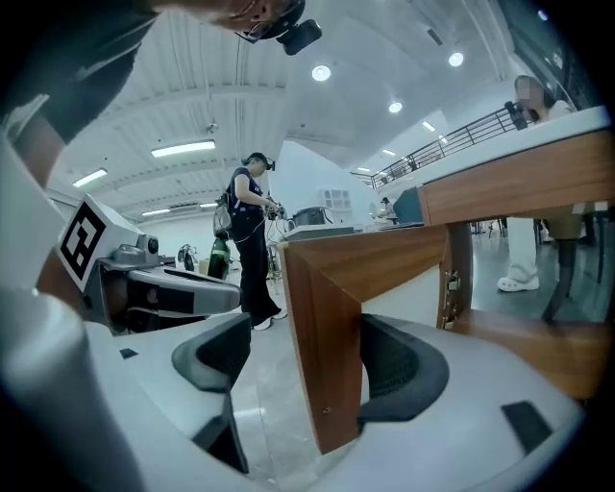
<question>The spot at pixel (344, 184) farther than the spot at pixel (227, 157) by (m)? Return JSON.</question>
<answer>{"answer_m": 1.60}</answer>
<question>The spot at pixel (187, 155) farther than the spot at pixel (246, 267) by (m)? Return JSON.</question>
<answer>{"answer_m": 1.07}</answer>
<question>The spot at pixel (376, 113) farther than the spot at pixel (293, 209) by (m)? Return JSON.</question>
<answer>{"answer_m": 0.92}</answer>
<question>Could you estimate how far the spot at pixel (193, 310) is from the camera (m)? Return JSON.</question>
<answer>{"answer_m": 0.10}</answer>
<question>What distance is there between the spot at pixel (376, 113) and the spot at pixel (246, 267) (m)? Return JSON.</question>
<answer>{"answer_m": 6.79}</answer>
<question>Using depth, how far is the spot at pixel (227, 157) from the spot at pixel (193, 310) (m)? Return JSON.</question>
<answer>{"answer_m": 3.62}</answer>
